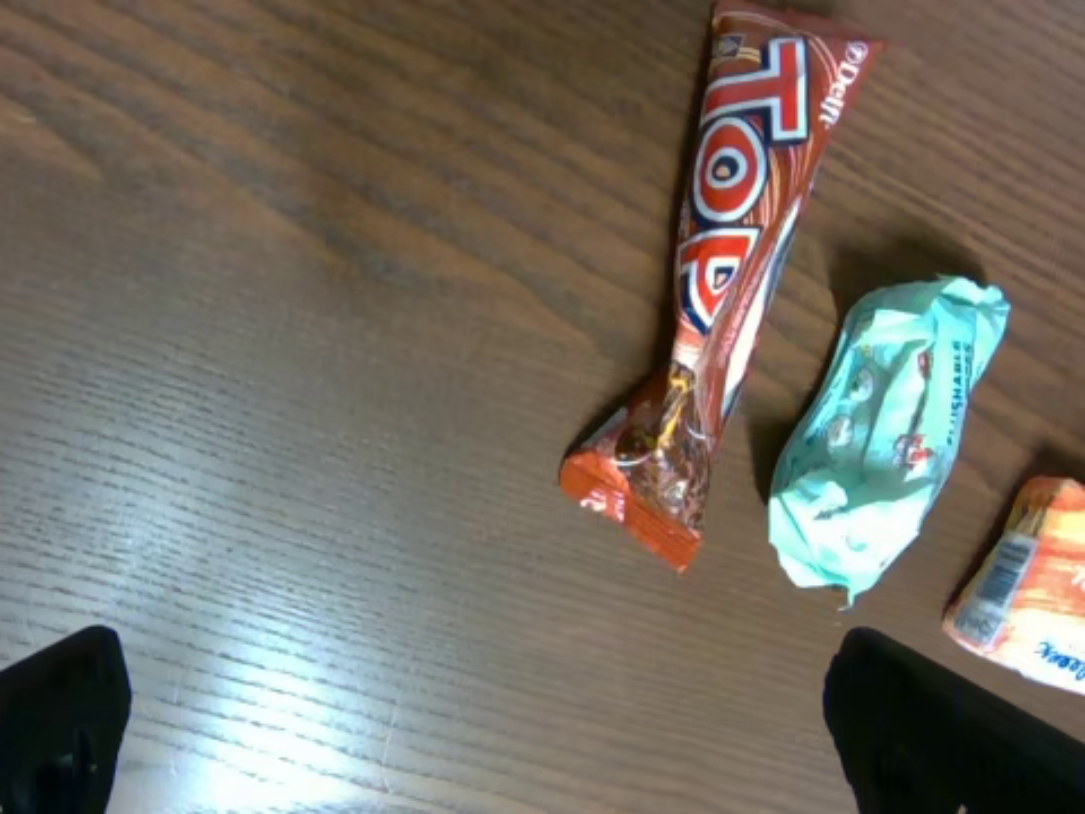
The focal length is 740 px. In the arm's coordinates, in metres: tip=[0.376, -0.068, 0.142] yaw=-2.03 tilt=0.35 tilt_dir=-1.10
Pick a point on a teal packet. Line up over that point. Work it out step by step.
Teal packet: at (864, 466)
Spot straight below the gripper: (373, 430)
Gap right in the picture ≈ 0.159 m
Gap up in the picture ≈ -0.010 m
Picture right, in the arm's axes = (cos(yaw), sin(yaw)) = (cos(-2.03), sin(-2.03)) = (-0.443, -0.896)
Picture up, in the arm's axes = (-sin(yaw), cos(yaw)) = (0.896, -0.443)
Move = gap right × picture right + gap up × picture up = 0.159 × (-0.443, -0.896) + (-0.010) × (0.896, -0.443) = (-0.079, -0.138) m
New position = tip + move = (0.376, -0.068) + (-0.079, -0.138) = (0.297, -0.206) m
Length of the move = √((-0.079)² + (-0.138)²) = 0.159 m
Lined up to begin with (within 0.02 m)? 0.159 ≥ 0.02, so no
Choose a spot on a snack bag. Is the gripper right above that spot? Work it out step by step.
Snack bag: at (1036, 613)
Spot straight below the gripper: (373, 430)
Gap right in the picture ≈ 0.249 m
Gap up in the picture ≈ -0.072 m
Picture right, in the arm's axes = (cos(yaw), sin(yaw)) = (cos(-2.03), sin(-2.03)) = (-0.443, -0.896)
Picture up, in the arm's axes = (-sin(yaw), cos(yaw)) = (0.896, -0.443)
Move = gap right × picture right + gap up × picture up = 0.249 × (-0.443, -0.896) + (-0.072) × (0.896, -0.443) = (-0.175, -0.191) m
New position = tip + move = (0.376, -0.068) + (-0.175, -0.191) = (0.201, -0.259) m
Length of the move = √((-0.175)² + (-0.191)²) = 0.259 m
Lined up (within 0.02 m)? 0.259 ≥ 0.02, so no
